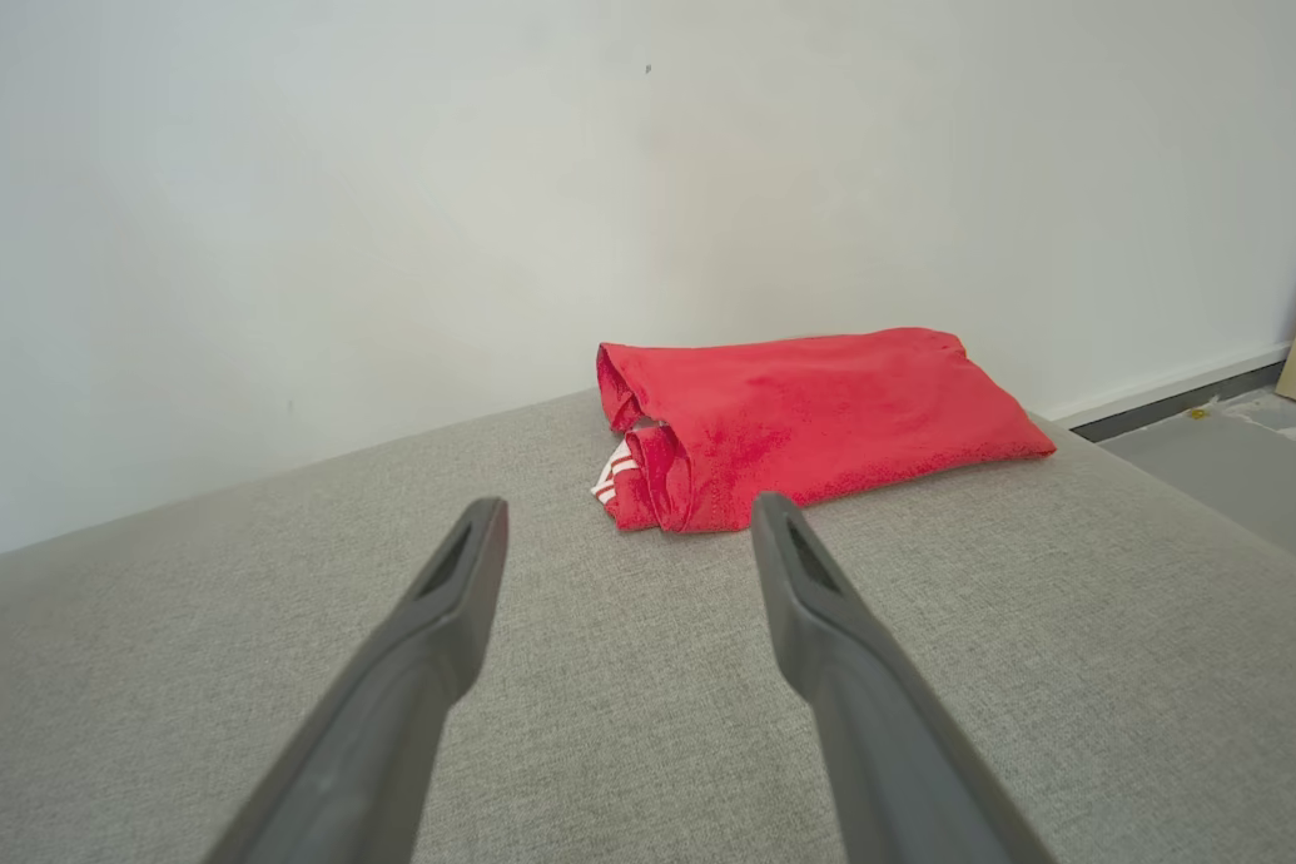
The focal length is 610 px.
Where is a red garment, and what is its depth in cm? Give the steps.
Location: (809, 417)
Opposite edges: (626, 439), (1028, 418)
Apparent size = √((1028 − 626)² + (439 − 418)²) = 403 px
Real size ≈ 20.2 cm
Depth = focal length × real size ÷ apparent size = 610 × 20.2 ÷ 403 = 30.6 cm
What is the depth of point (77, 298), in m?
0.47
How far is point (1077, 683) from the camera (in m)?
0.20
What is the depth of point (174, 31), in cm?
41.7
